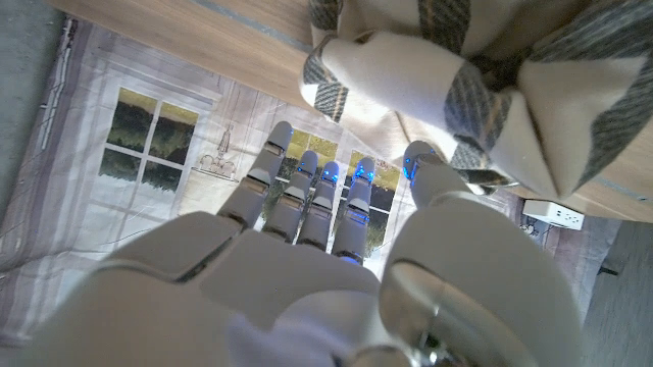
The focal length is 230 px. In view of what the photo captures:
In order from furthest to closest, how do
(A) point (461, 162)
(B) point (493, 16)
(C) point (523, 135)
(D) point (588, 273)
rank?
(D) point (588, 273) → (A) point (461, 162) → (B) point (493, 16) → (C) point (523, 135)

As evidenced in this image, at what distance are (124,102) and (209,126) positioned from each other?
0.179 meters

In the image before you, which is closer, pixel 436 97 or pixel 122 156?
pixel 436 97

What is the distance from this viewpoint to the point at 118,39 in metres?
0.499

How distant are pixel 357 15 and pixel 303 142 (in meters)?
0.397

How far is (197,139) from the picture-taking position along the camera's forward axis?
544mm

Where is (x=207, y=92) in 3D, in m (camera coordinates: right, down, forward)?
(-0.295, -0.219, 0.543)

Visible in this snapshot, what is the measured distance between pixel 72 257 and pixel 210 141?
1.240 feet

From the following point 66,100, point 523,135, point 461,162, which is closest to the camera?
point 523,135

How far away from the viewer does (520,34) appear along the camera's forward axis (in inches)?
7.00

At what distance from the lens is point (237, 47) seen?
15.11 inches

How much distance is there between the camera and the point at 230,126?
557mm

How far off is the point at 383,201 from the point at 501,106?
495 mm

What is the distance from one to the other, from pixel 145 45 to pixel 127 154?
9.01 inches

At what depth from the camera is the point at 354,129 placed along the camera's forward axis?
0.303 m

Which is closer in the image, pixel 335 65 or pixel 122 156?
pixel 335 65

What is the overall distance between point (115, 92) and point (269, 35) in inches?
17.09

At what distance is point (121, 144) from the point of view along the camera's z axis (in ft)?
1.689

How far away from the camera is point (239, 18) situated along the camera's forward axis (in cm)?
30.8

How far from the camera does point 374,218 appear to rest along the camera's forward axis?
2.074 ft

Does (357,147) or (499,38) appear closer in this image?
(499,38)

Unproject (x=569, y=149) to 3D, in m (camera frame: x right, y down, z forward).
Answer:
(0.156, -0.025, 0.149)

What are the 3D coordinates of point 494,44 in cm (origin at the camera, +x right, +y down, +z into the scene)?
(13.9, -11.5, 19.3)
